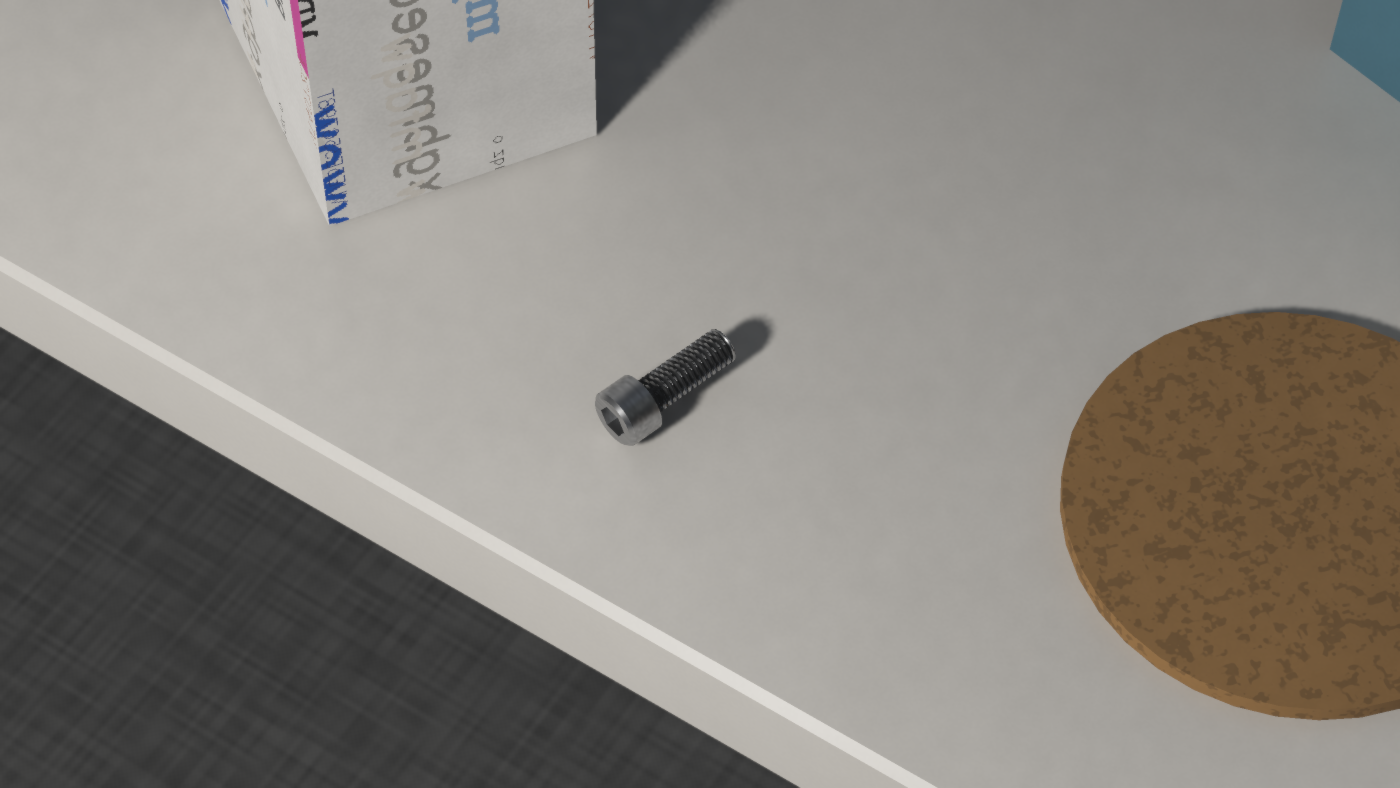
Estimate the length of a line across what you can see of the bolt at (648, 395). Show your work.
True size ≈ 3.0 cm
Edges: (605, 426), (728, 340)
Size in pixels = √((728 − 605)² + (426 − 340)²) = 150 px
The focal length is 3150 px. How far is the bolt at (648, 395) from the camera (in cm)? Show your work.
Depth = focal length × true size / size in pixels = 3150 × 3.0 / 150 = 63.0 cm
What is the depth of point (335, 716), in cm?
158.7
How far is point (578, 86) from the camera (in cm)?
64.9
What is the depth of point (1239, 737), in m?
0.585
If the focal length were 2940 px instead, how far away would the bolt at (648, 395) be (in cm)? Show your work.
Depth = focal length × true size / size in pixels = 2940 × 3.0 / 150 = 58.8 cm
